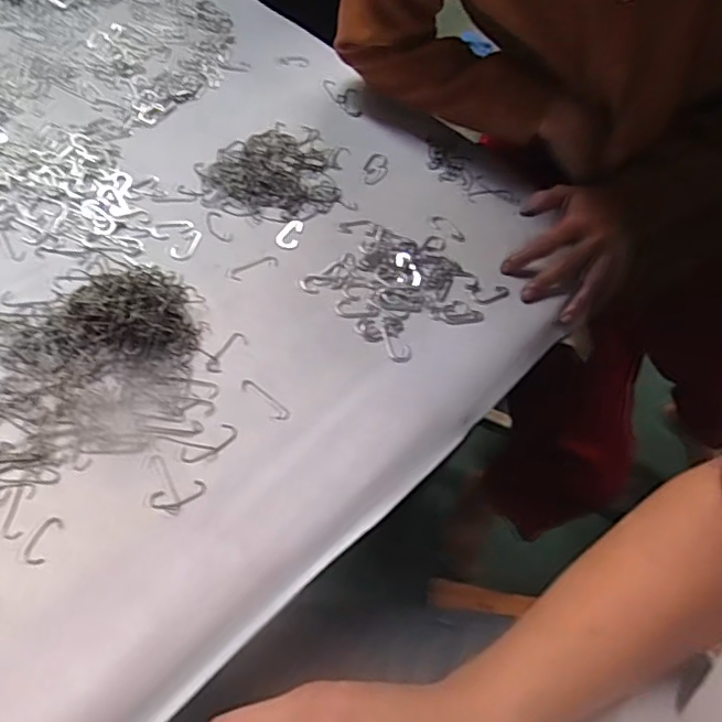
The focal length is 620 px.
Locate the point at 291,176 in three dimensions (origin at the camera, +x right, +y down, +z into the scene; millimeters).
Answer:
(-70, -184, 595)

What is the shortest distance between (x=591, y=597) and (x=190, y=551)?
0.735ft

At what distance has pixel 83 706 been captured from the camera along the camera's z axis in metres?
0.341

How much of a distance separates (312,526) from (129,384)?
0.539ft

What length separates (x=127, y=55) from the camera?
66.1cm

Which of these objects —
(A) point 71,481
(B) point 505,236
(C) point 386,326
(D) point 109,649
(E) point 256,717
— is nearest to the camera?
(E) point 256,717

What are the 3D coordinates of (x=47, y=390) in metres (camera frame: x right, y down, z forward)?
(-0.226, 0.021, 0.426)

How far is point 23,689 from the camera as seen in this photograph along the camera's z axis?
335mm

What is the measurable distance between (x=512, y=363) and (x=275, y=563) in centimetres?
25.5

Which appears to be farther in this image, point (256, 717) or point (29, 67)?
point (29, 67)

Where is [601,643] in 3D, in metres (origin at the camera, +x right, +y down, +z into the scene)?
(0.110, 0.130, 0.331)

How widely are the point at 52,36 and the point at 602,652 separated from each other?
774 mm

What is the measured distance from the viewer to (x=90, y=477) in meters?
0.403

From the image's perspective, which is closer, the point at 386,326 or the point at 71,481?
the point at 71,481

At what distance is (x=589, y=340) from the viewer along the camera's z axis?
0.581m

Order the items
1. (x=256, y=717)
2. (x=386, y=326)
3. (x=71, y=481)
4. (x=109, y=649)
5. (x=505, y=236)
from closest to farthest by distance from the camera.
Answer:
1. (x=256, y=717)
2. (x=109, y=649)
3. (x=71, y=481)
4. (x=386, y=326)
5. (x=505, y=236)

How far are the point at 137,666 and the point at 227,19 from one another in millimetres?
720

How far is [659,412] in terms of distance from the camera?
142.3 cm

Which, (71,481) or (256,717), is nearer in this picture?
(256,717)

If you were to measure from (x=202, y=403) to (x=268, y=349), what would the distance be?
7.0cm

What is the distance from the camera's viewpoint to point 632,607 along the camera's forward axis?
13.47 inches

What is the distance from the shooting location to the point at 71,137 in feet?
1.864

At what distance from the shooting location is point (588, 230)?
58.9cm
